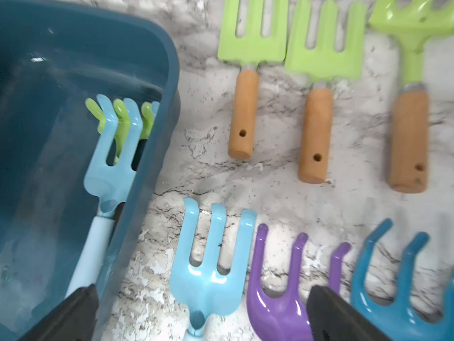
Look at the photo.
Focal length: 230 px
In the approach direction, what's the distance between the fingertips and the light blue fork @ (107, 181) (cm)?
About 11.8 cm.

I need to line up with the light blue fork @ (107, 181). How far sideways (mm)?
82 mm to the left.

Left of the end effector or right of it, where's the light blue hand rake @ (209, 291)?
Right.

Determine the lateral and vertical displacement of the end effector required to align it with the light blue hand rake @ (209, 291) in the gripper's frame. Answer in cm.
1.0 cm to the right, 8.6 cm down.

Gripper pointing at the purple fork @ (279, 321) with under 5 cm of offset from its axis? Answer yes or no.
No.

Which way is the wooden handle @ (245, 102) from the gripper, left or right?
Right.

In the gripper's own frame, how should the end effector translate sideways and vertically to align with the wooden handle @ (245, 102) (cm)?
4.4 cm to the right, 4.8 cm up.

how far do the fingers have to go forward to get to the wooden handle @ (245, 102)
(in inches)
About 6.0 in.

